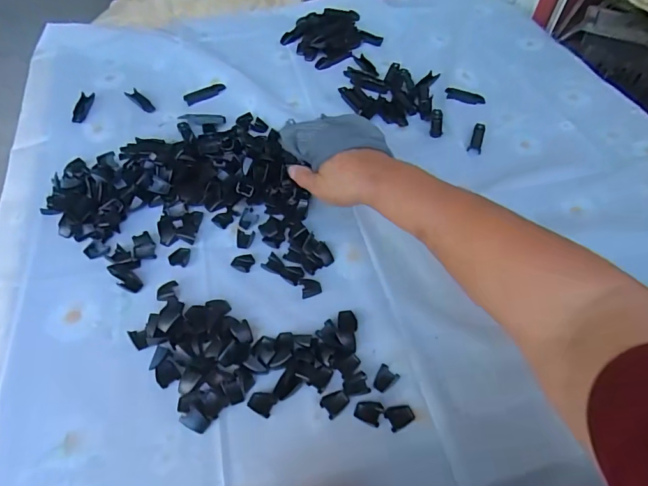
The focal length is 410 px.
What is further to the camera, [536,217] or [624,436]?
[536,217]

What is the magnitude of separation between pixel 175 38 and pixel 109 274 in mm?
483

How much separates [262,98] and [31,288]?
393 millimetres

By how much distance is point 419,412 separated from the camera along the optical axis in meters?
0.355

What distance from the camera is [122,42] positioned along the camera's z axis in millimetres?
715

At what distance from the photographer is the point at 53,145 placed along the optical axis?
1.837 feet

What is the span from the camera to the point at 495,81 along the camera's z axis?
65.3cm

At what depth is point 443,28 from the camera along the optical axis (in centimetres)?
76.0

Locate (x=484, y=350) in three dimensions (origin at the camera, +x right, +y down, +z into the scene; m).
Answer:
(0.148, 0.100, 0.375)

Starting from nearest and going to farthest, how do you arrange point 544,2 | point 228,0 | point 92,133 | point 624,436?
1. point 624,436
2. point 92,133
3. point 544,2
4. point 228,0

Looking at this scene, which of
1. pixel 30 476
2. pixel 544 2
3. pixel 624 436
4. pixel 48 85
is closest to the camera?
pixel 624 436

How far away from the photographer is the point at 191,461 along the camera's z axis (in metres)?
0.337

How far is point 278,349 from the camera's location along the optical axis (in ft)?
1.251

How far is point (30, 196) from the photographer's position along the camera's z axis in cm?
50.5

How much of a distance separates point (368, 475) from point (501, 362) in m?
0.152

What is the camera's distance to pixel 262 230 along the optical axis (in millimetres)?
470

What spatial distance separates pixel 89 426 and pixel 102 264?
170mm

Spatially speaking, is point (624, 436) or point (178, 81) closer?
point (624, 436)

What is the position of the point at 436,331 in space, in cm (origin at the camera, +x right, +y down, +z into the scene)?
(11.0, 8.6, 39.6)

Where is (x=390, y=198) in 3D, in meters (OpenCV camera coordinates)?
(0.059, -0.039, 0.364)

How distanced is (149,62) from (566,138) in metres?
0.659

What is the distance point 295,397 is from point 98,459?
0.167 meters
